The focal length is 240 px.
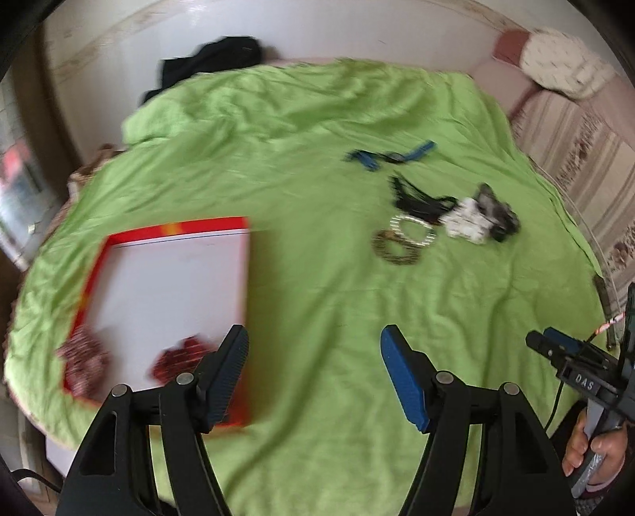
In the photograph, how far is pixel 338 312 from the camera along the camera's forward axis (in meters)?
0.267

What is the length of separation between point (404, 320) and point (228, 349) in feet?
0.720

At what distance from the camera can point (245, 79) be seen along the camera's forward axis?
0.461m

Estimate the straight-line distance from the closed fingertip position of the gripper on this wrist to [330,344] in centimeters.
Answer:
12.2

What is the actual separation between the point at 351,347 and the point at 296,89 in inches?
21.86

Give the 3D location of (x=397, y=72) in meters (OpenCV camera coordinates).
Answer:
(0.215, -0.506, 0.462)

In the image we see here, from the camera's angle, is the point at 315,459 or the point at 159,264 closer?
the point at 315,459

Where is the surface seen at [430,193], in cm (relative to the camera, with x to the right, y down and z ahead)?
(21.2, -13.5, 40.4)

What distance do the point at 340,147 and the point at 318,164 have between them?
85mm

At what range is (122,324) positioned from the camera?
23.6 centimetres

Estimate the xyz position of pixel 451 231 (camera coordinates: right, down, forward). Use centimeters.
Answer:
(20.5, -5.2, 32.5)

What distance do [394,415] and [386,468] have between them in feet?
0.183

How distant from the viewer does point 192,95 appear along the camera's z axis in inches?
18.20

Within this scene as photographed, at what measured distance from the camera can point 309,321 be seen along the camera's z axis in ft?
0.849

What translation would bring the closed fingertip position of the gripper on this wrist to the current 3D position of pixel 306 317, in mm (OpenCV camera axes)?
(-10, 21, 131)

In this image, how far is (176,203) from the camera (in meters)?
0.383

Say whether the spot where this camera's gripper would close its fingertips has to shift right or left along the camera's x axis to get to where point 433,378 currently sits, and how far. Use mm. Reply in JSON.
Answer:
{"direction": "right", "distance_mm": 42}

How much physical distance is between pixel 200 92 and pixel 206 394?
0.693 m

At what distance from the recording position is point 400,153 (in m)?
0.482

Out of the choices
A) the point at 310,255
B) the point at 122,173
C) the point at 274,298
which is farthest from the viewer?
the point at 122,173

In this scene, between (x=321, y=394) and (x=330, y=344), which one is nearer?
(x=321, y=394)

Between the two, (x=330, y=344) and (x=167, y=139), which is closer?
(x=330, y=344)

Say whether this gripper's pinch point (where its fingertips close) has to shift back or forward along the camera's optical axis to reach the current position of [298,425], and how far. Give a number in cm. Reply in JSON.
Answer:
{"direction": "forward", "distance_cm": 6.0}

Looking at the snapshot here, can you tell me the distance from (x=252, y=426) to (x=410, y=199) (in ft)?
1.216

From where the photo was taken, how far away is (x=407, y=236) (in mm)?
338

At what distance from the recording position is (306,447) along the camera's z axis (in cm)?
17.7

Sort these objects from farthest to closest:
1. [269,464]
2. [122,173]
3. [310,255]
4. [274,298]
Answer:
[122,173]
[310,255]
[274,298]
[269,464]
